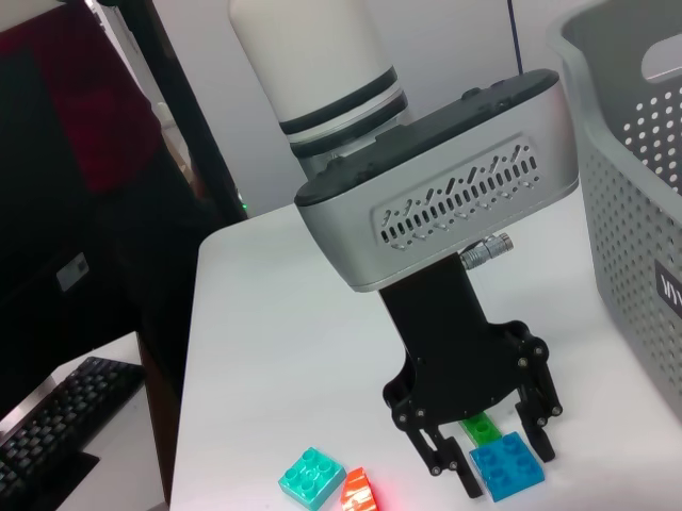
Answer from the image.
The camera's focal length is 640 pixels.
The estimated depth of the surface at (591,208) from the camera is 39.0 centimetres.
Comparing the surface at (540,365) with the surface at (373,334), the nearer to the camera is the surface at (540,365).
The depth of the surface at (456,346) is 30.1 centimetres.
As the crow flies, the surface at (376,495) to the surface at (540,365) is 13.5 centimetres.
